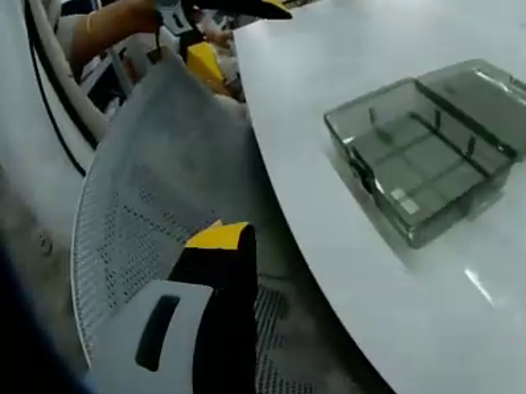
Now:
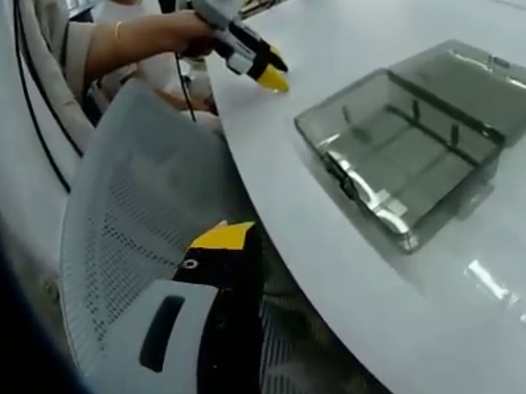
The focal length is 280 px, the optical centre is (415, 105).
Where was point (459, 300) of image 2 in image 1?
[458, 295]
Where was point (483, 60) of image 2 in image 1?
[504, 80]
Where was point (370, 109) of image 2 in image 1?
[395, 113]
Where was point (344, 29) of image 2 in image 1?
[375, 36]
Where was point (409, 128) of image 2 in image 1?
[429, 135]
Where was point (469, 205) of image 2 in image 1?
[478, 208]
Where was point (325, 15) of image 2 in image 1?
[356, 20]
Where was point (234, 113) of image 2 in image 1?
[263, 102]
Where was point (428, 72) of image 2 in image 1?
[453, 85]
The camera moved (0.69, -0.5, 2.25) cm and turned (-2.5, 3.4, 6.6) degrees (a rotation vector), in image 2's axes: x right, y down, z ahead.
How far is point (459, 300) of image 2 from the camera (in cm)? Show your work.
In image 1: (458, 295)
Lens distortion: too large to triangulate
Depth ≈ 16.0 cm
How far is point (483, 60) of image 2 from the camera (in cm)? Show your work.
In image 1: (504, 80)
Lens distortion: small
Corrected for the turn = (504, 80) rotated by (2.5, -3.4, -6.6) degrees = (482, 59)
Shift in x = 482 - 483 = -1 px, too small to triangulate
Depth ≈ 33.6 cm
